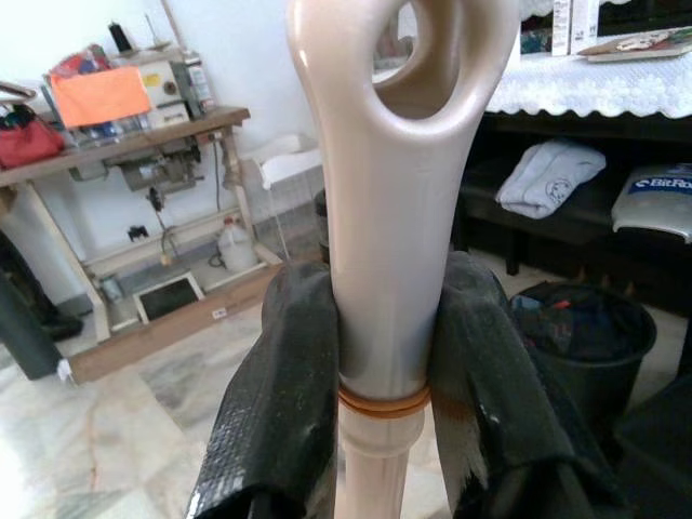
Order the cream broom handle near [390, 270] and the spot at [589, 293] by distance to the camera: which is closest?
The cream broom handle near [390, 270], it seems.
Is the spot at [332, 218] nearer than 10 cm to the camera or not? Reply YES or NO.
YES.
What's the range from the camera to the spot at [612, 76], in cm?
Maybe 87.8 cm.
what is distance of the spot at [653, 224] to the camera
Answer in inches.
About 32.9 in from the camera.
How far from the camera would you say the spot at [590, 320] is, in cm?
Looks like 91.5 cm.
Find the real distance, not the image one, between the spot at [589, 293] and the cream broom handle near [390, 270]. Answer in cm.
Best guess: 104.2 cm.
